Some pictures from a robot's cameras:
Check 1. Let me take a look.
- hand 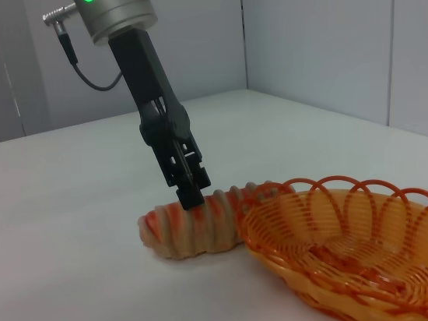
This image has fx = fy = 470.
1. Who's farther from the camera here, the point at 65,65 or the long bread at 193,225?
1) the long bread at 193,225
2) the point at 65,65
2
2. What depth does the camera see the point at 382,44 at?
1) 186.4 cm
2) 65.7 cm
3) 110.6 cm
2
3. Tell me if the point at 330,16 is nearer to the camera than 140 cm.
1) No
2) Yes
2
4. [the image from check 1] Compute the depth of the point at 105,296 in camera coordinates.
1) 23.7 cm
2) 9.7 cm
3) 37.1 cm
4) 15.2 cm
3
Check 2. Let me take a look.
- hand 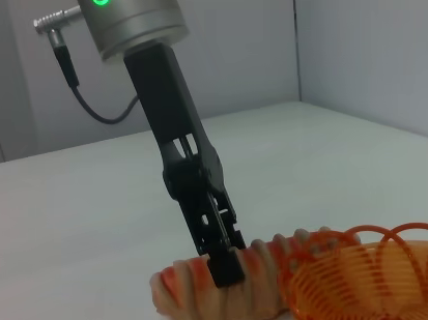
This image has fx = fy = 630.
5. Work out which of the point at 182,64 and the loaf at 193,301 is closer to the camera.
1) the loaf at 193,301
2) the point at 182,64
1
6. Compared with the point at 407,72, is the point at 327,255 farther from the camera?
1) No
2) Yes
1
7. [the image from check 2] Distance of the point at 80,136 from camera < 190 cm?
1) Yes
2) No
1
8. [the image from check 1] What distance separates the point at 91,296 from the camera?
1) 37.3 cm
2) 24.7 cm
1
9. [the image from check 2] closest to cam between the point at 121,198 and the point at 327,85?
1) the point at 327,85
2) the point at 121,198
2
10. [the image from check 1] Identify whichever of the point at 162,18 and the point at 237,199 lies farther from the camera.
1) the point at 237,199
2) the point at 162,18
2
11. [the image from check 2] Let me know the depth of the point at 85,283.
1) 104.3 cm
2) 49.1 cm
2
